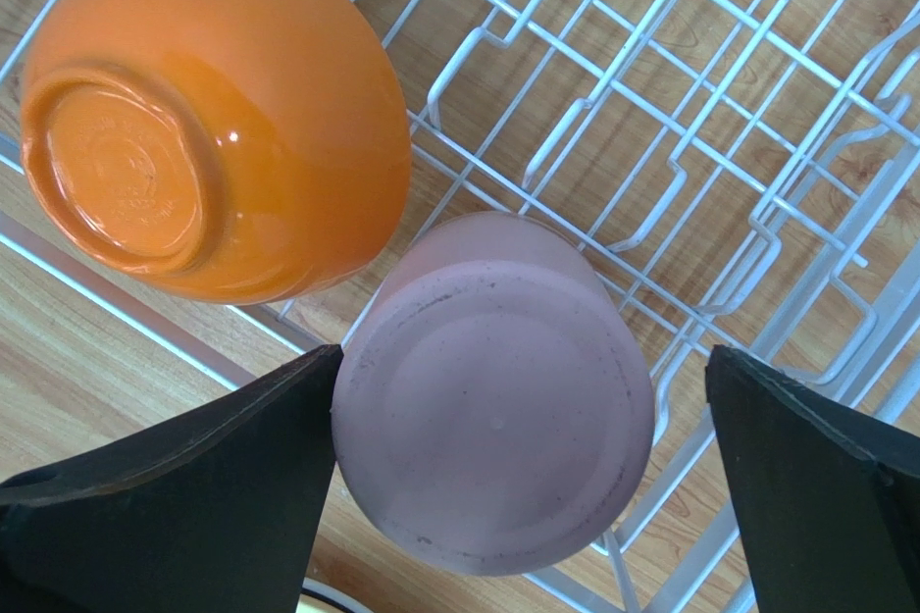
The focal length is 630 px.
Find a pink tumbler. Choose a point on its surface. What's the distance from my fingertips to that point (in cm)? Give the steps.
Where the fingertips would meet: at (526, 360), depth ≈ 14.9 cm
Pink tumbler: at (491, 393), depth ≈ 11.5 cm
Ahead = object depth - fingertip depth = 11.5 - 14.9 = -3.4 cm
Right of the fingertips ≈ -0.6 cm
Down from the fingertips ≈ 0.2 cm
Distance = √(ahead² + right² + down²) = √((-3.4)² + (-0.6)² + 0.2²) = 3.5 cm
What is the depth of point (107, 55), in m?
0.153
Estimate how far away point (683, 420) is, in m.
0.298
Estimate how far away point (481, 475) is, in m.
0.117
